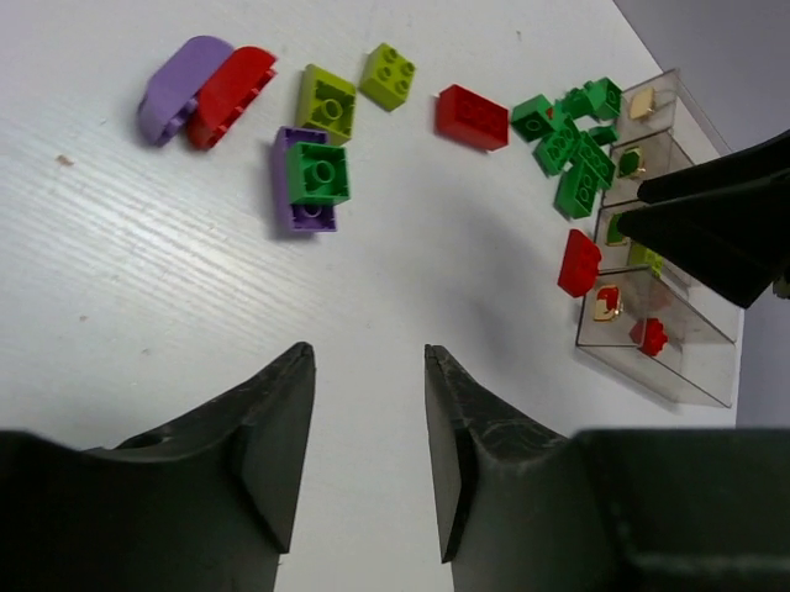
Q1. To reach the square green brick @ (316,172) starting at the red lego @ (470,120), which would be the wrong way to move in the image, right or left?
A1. right

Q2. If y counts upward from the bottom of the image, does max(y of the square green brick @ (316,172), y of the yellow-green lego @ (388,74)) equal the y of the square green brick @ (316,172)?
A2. no

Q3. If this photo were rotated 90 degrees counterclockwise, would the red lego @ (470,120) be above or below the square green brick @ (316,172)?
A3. above

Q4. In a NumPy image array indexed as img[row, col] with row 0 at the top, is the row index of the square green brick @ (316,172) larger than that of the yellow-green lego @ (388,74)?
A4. yes

